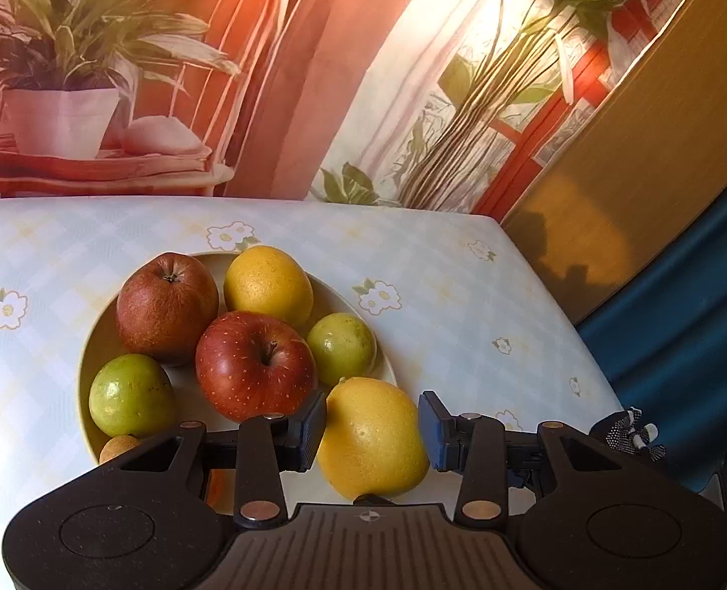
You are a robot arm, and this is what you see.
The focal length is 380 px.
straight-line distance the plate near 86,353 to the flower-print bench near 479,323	0.336 m
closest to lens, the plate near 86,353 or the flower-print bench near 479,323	the plate
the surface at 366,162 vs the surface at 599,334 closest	the surface at 366,162
